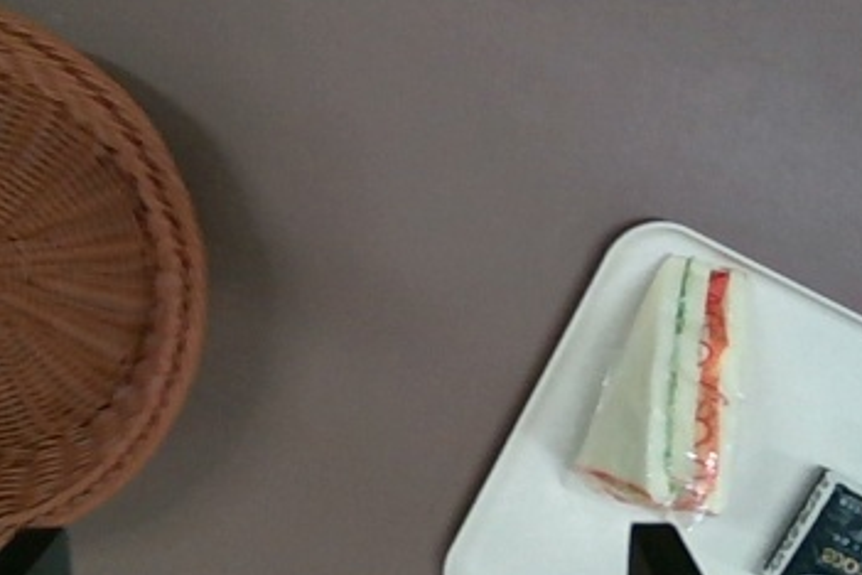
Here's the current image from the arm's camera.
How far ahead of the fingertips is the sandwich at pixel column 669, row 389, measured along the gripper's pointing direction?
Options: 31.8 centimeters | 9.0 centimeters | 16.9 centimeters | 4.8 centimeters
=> 31.8 centimeters
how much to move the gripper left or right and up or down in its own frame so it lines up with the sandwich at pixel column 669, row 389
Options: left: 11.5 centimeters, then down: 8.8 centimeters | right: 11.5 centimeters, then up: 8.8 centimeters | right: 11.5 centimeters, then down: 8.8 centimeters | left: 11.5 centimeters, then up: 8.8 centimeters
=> right: 11.5 centimeters, then down: 8.8 centimeters
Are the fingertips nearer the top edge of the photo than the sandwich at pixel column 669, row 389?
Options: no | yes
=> no
